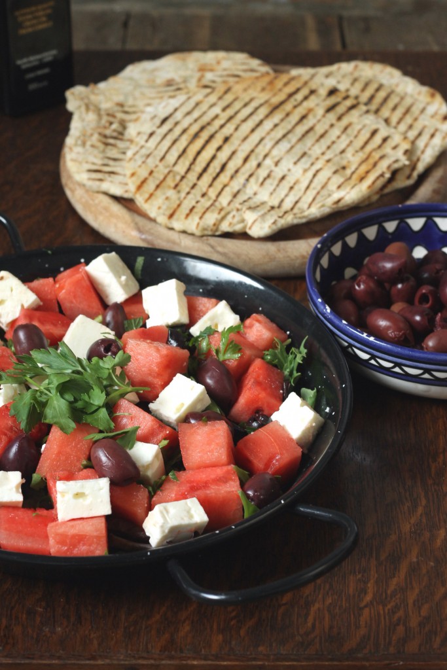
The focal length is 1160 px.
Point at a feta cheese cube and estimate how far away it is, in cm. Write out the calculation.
Location: (175, 521)
Opposite edges: (144, 531), (204, 511)
Apparent size = √((204 - 144)² + (531 - 511)²) = 63 px
Physical size ≈ 3.0 cm
Depth = focal length × physical size / apparent size = 1160 × 3.0 / 63 = 55.2 cm
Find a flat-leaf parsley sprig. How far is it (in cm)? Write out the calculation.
Location: (224, 345)
Opposite edges: (190, 343), (240, 345)
Apparent size = √((240 - 190)² + (345 - 343)²) = 50 px
Physical size ≈ 2.8 cm
Depth = focal length × physical size / apparent size = 1160 × 2.8 / 50 = 65.0 cm
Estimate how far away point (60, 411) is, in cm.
58.0
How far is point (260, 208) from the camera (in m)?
0.784
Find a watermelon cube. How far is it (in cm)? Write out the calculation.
Location: (206, 493)
Opposite edges: (163, 483), (241, 502)
Apparent size = √((241 - 163)² + (502 - 483)²) = 80 px
Physical size ≈ 3.9 cm
Depth = focal length × physical size / apparent size = 1160 × 3.9 / 80 = 56.5 cm
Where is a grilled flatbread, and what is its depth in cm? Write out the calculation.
Location: (259, 156)
Opposite edges: (127, 168), (408, 142)
Apparent size = √((408 - 127)² + (168 - 142)²) = 282 px
Physical size ≈ 20.1 cm
Depth = focal length × physical size / apparent size = 1160 × 20.1 / 282 = 82.7 cm
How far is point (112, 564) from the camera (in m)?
0.515
